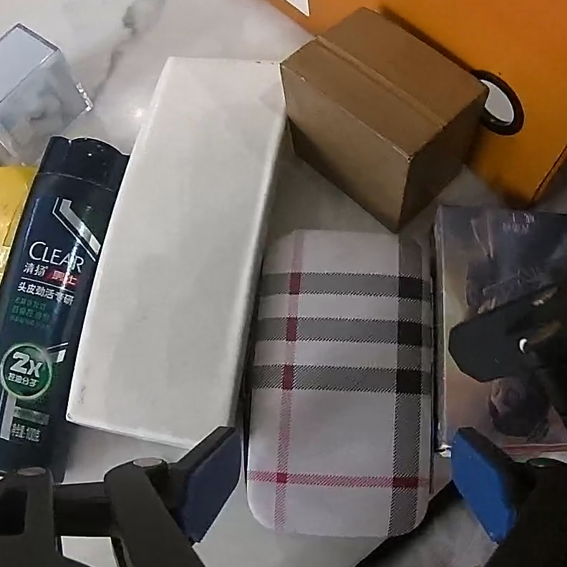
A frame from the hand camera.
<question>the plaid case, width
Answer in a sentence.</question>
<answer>The plaid case has a width of 60 millimetres.</answer>
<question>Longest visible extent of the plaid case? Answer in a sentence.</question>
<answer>In the real world, the longest dimension of the plaid case is about 102 millimetres.</answer>
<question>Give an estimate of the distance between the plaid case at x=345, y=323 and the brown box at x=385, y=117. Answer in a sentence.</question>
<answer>Going straight from the plaid case at x=345, y=323 to the brown box at x=385, y=117 covers 68 millimetres.</answer>
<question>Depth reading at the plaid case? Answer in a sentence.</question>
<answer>Along the camera's viewing axis, the plaid case is 177 millimetres out.</answer>
